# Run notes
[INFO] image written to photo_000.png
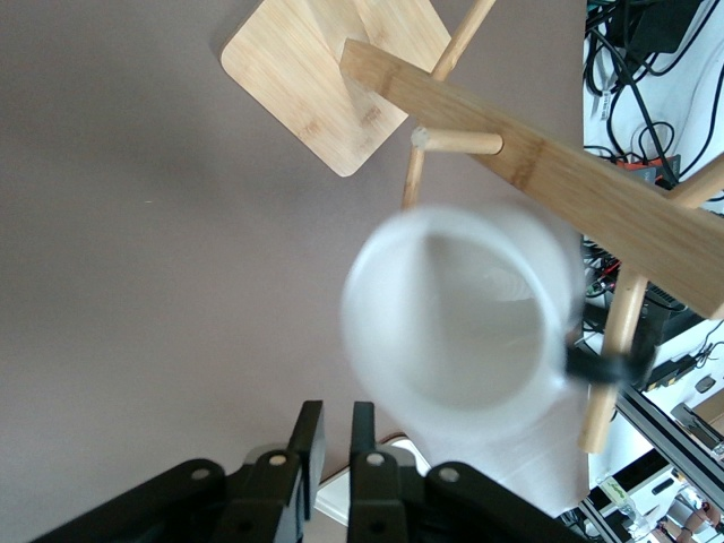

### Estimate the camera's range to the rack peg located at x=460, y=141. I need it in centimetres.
About 19.4 cm.

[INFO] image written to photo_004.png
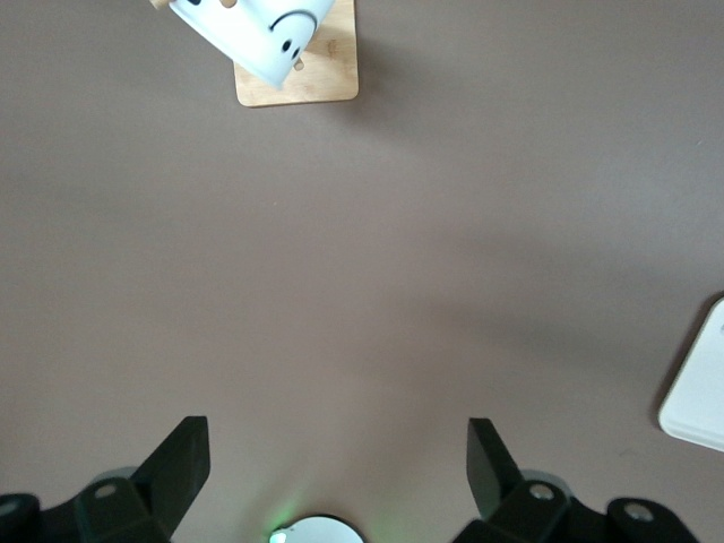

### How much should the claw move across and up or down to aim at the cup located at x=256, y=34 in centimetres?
Left by 7.2 cm, up by 22.8 cm.

